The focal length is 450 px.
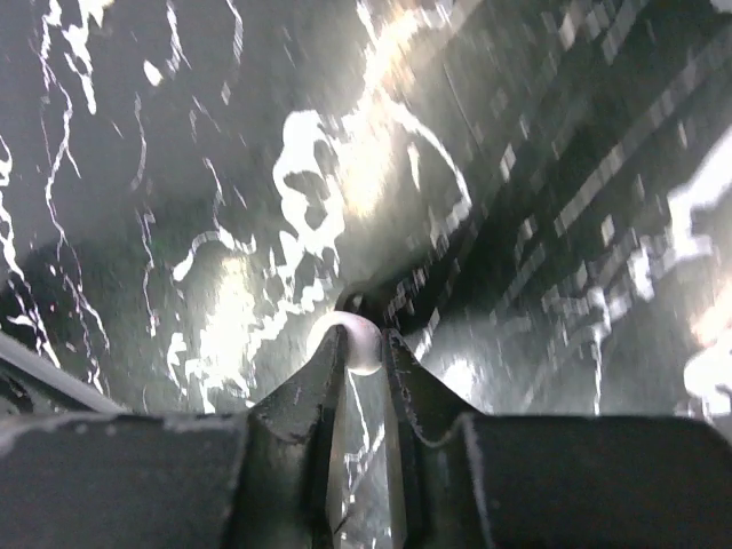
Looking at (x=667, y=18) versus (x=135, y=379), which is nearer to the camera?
(x=667, y=18)

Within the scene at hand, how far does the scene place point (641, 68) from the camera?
0.306 ft

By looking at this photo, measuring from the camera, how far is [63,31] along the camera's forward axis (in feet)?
0.485

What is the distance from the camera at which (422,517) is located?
0.198 ft

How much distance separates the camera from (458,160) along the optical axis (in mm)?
117

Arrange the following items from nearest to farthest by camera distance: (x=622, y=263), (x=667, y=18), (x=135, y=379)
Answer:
(x=667, y=18), (x=622, y=263), (x=135, y=379)

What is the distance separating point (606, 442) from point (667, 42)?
93 millimetres

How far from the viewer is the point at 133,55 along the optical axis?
0.142 metres

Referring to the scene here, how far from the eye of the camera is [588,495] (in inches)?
1.19

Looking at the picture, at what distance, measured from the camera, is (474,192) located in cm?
12.0

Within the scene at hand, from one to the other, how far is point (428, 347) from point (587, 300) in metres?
0.052

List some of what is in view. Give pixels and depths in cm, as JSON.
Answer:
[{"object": "black marble table", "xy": [230, 172], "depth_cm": 14.8}]

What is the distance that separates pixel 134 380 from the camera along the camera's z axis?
24.0 centimetres

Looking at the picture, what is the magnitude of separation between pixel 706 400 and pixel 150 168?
0.628ft

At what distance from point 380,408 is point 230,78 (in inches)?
4.97

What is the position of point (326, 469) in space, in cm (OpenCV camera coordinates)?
(-0.7, 3.0, 7.0)

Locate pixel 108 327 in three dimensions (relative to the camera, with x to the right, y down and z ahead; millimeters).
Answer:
(-133, 25, 226)

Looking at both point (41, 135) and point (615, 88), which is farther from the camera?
point (41, 135)
